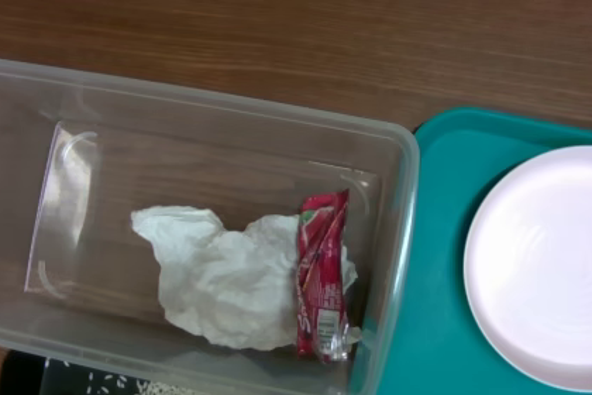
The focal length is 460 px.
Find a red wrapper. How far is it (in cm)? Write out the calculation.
Location: (323, 212)
Edges: (322, 195), (322, 360)
Size in pixels = 360 - 195 = 165 px
Actual size: about 12.8 cm
Distance = focal length * actual size / size in pixels = 460 * 12.8 / 165 = 35.7 cm
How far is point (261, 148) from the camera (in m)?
0.381
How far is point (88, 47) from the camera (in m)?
0.403
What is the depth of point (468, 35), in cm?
38.0
